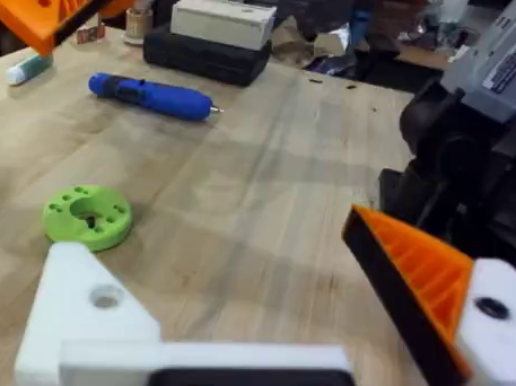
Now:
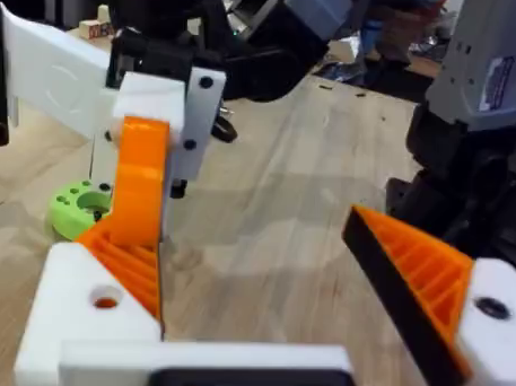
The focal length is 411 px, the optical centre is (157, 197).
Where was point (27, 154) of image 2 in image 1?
[19, 163]
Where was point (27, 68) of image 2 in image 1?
moved
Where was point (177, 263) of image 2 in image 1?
[173, 266]
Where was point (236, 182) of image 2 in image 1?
[229, 180]
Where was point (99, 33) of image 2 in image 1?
[87, 37]
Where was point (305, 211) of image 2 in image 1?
[299, 206]
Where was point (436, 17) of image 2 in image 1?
[424, 5]
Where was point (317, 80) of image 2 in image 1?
[307, 74]
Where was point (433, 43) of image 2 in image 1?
[422, 31]
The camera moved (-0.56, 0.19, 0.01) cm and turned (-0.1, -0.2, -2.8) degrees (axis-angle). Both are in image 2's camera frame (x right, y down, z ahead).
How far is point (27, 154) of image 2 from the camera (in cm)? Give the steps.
Same point in image 1: (19, 163)
Lens distortion: small
With the camera's turn undone = (19, 163) rotated by (0.1, 0.2, 2.8) degrees = (22, 156)
Disparity in x = 22 − 27 = -5 px, too small to triangulate
Depth by eye ≈ 51.2 cm
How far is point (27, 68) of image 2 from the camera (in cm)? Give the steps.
Same point in image 1: it moved, so can't triangulate
Depth by eye ≈ 28.2 cm
